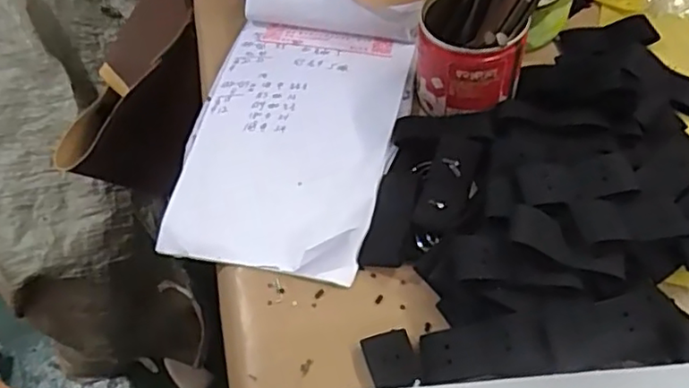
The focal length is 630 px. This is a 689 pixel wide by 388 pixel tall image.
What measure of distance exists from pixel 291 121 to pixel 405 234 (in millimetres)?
116

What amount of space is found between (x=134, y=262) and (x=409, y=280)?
562 mm

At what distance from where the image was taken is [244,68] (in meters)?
0.450

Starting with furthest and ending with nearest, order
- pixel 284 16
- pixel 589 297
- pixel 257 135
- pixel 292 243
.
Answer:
pixel 284 16, pixel 257 135, pixel 292 243, pixel 589 297

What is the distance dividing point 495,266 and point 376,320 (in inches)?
2.79

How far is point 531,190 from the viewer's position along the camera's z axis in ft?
1.100

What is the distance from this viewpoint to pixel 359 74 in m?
0.437

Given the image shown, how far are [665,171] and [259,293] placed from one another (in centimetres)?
24.3

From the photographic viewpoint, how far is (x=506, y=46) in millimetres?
363

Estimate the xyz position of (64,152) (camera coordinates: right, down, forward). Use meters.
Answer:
(-0.299, -0.044, 0.658)

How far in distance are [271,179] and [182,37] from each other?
0.753 feet

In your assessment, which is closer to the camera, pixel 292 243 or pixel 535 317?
pixel 535 317

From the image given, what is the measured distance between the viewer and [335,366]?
335mm

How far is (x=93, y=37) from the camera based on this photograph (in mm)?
927

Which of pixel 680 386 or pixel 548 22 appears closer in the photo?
pixel 680 386

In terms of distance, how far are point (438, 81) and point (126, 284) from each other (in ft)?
1.979

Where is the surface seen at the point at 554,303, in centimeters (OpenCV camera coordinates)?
(10.2, 5.3, 31.2)

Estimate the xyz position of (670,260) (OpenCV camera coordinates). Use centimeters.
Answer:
(16.9, 3.4, 33.7)

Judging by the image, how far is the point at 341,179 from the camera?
39.1 centimetres

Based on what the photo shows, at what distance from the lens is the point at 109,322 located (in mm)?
839

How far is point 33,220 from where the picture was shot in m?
0.799

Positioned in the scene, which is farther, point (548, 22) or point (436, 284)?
point (548, 22)

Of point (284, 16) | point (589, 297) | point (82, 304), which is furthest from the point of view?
point (82, 304)
